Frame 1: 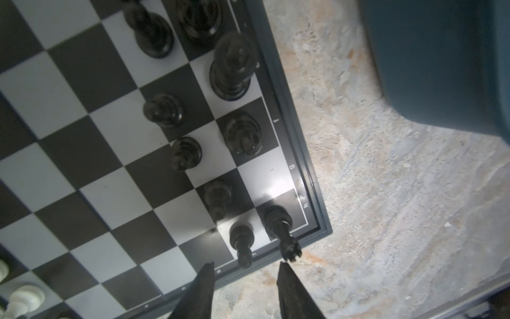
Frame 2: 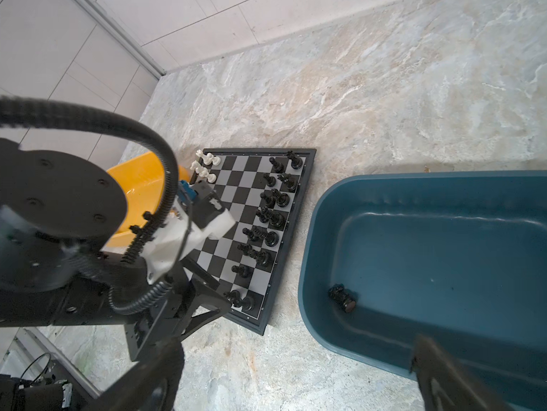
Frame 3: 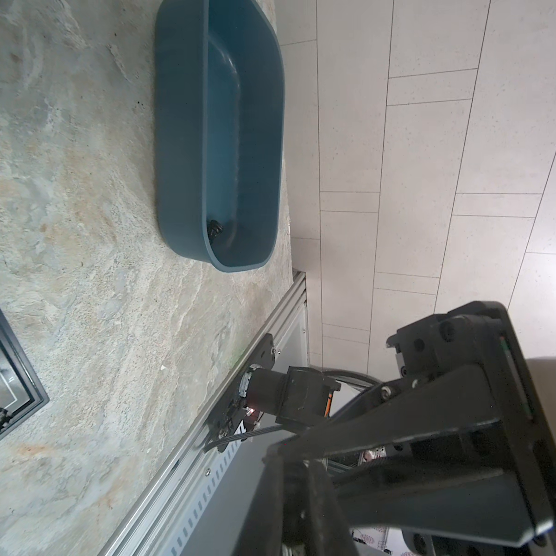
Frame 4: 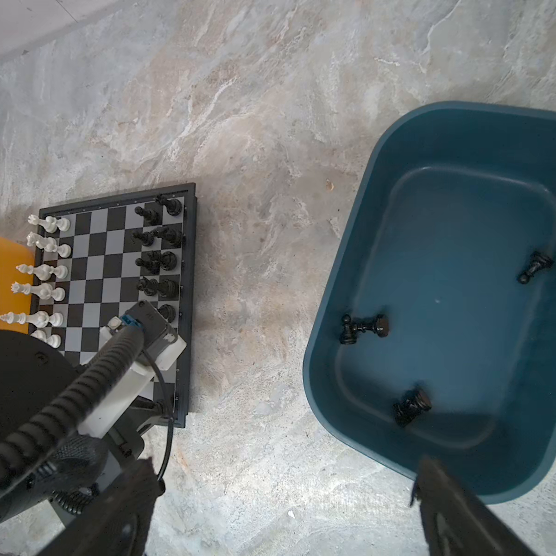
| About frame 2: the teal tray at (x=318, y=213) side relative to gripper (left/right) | Right. |
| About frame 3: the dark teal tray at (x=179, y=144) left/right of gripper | Left. |
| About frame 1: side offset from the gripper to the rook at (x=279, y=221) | Right 2.2 centimeters. |
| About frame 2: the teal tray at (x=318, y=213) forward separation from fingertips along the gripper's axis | 18.0 centimeters. |
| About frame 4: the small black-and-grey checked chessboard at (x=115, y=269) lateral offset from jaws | Left 19.8 centimeters. |
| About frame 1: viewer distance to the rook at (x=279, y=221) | 11.0 centimeters. |
